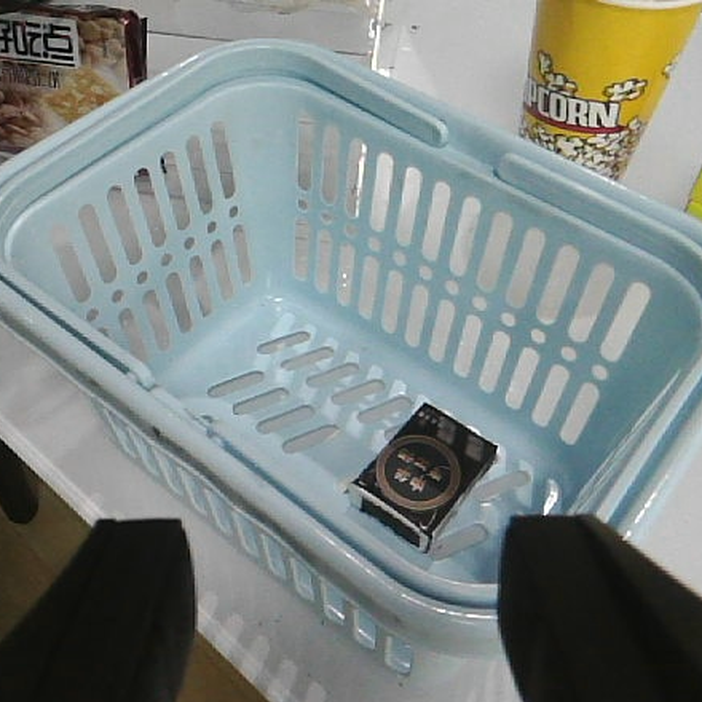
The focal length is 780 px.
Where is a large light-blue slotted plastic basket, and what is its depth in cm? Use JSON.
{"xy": [275, 254], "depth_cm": 53.3}
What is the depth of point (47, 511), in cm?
130.1
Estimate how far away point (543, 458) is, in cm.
48.0
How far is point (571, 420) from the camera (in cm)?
45.3
